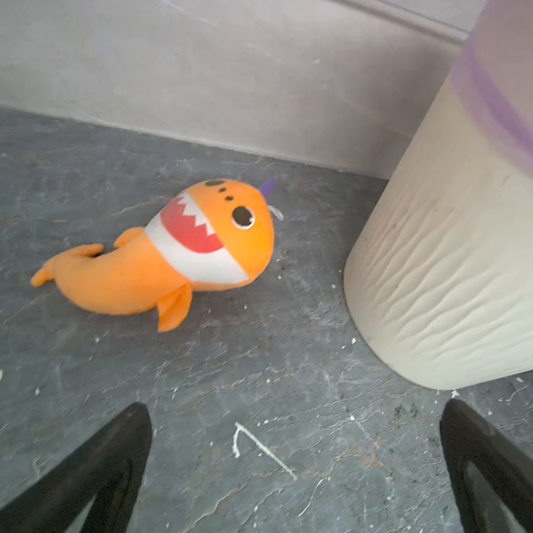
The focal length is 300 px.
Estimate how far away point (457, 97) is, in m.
0.203
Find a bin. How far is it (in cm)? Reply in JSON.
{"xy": [471, 276], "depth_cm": 21.6}
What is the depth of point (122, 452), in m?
0.082
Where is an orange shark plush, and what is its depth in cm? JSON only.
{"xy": [147, 272], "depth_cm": 26.5}
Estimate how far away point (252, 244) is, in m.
0.285
